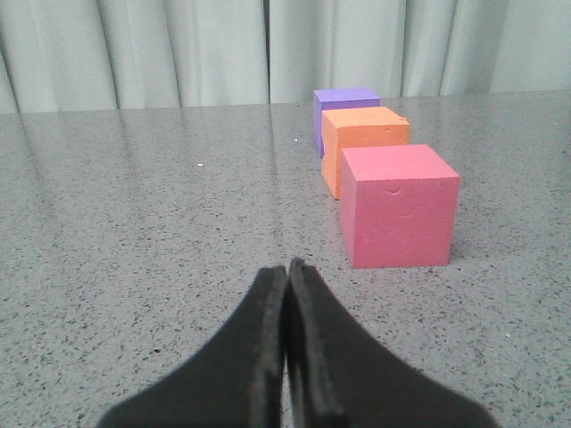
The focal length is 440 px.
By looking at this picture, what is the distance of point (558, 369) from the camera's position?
0.641 ft

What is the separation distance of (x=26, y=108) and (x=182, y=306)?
60.8 centimetres

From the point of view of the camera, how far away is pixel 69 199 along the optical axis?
387mm

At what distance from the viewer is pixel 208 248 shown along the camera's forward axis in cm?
30.2

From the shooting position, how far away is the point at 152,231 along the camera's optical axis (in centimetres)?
32.8

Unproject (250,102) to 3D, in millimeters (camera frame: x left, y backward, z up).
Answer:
(58, -703, 148)

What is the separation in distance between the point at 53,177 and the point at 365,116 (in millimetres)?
308

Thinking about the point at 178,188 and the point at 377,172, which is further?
the point at 178,188

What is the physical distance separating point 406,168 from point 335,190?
0.107 metres

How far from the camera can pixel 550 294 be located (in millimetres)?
243

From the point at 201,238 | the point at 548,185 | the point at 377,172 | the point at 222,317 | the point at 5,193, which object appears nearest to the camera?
the point at 222,317

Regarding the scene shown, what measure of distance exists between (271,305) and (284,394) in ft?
0.399

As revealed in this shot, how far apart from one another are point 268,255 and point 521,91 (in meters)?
0.619

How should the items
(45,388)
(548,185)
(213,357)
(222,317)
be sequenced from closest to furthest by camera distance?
1. (213,357)
2. (45,388)
3. (222,317)
4. (548,185)

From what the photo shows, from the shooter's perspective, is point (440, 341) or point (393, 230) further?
point (393, 230)

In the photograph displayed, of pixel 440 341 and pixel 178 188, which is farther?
pixel 178 188

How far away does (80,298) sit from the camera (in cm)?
25.7

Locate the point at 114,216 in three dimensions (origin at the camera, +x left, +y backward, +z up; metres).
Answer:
(0.138, -0.354, -0.018)

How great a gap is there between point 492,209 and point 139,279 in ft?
0.855

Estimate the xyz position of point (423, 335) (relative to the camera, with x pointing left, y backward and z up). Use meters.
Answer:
(-0.068, -0.218, -0.070)

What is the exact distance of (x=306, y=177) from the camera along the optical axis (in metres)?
0.414

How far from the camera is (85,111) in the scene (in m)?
0.703

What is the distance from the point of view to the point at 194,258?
0.291m
